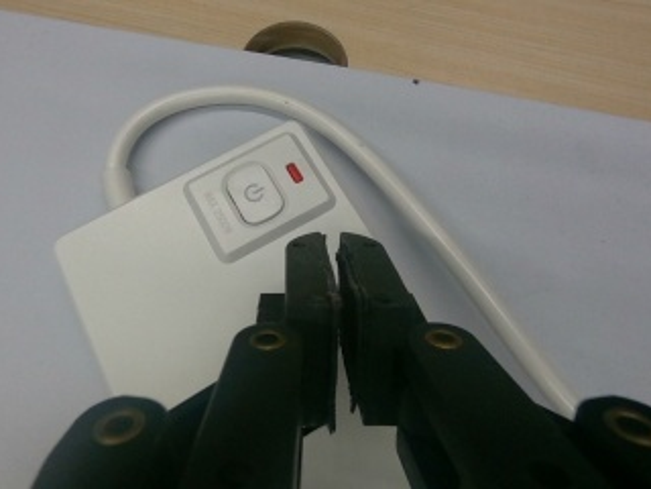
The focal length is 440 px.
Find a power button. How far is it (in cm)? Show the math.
Position in the image: (253, 188)
Edge pixels: (234, 204), (273, 182)
Apparent span = √((273 - 234)² + (204 - 182)²) = 45 px
True span ≈ 1.3 cm
Depth = focal length · true span / apparent span = 440 · 1.3 / 45 = 12.7 cm
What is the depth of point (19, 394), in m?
0.142
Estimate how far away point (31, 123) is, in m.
0.172
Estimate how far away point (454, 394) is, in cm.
5.9
